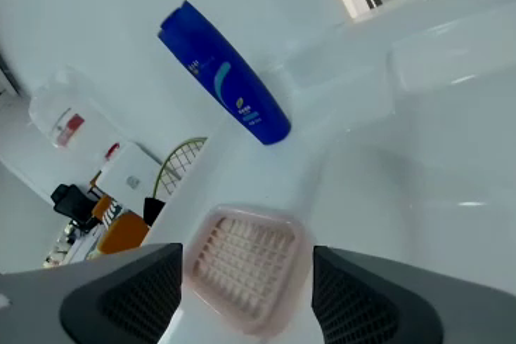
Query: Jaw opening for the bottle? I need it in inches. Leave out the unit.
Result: 1.9
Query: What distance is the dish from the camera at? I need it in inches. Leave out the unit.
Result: 6.2
